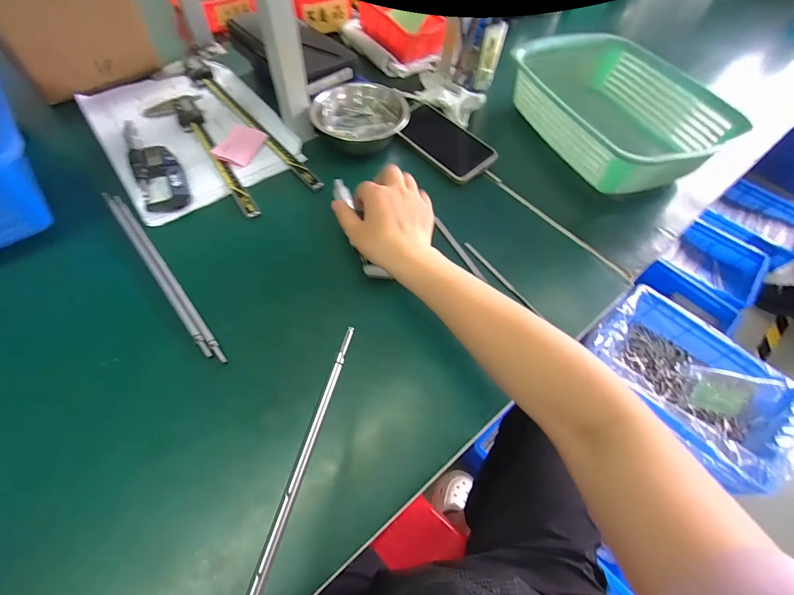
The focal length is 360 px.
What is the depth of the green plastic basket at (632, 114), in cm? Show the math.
Edges: (520, 44), (698, 167)
Physical span: about 30.7 cm
Span in pixels = sqrt((698 - 520)^2 + (167 - 44)^2) = 216 px
Distance from the camera = focal length * physical span / span in pixels = 360 * 30.7 / 216 = 51.2 cm
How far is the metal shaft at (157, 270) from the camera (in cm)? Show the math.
Edges: (109, 195), (213, 357)
Physical span: about 21.2 cm
Span in pixels = sqrt((213 - 109)^2 + (357 - 195)^2) = 193 px
Distance from the camera = focal length * physical span / span in pixels = 360 * 21.2 / 193 = 39.5 cm
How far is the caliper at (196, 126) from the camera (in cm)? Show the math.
Edges: (153, 105), (260, 212)
Physical span: about 20.7 cm
Span in pixels = sqrt((260 - 153)^2 + (212 - 105)^2) = 151 px
Distance from the camera = focal length * physical span / span in pixels = 360 * 20.7 / 151 = 49.4 cm
